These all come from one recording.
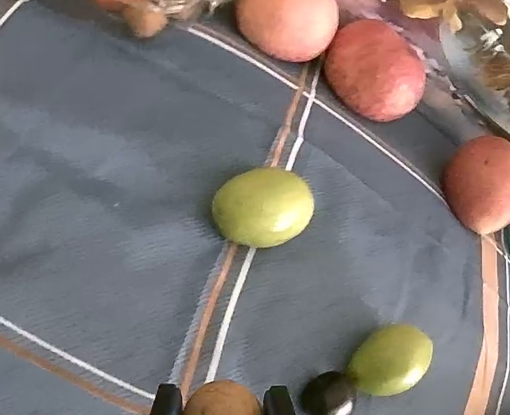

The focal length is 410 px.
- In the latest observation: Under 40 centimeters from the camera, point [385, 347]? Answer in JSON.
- {"value": true}
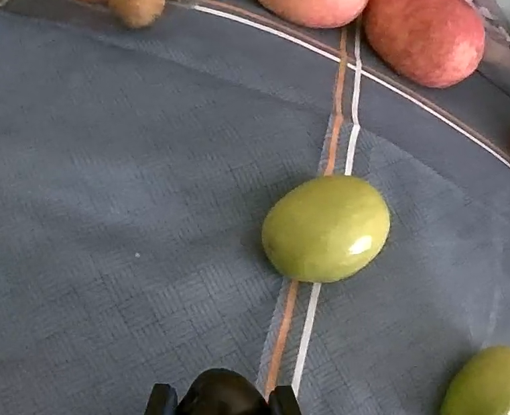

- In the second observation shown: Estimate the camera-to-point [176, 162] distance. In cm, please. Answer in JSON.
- {"value_cm": 16.7}
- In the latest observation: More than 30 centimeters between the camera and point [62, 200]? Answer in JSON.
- {"value": false}
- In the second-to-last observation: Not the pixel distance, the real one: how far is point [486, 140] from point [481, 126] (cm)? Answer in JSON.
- {"value_cm": 6.5}
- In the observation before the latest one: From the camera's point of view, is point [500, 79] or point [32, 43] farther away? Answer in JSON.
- {"value": "point [500, 79]"}
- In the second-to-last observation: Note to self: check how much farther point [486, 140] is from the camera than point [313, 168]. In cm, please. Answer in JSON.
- {"value_cm": 4.7}
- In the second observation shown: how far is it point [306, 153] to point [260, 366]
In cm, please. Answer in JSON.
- {"value_cm": 9.6}
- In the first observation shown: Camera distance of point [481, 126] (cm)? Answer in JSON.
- {"value_cm": 35.5}
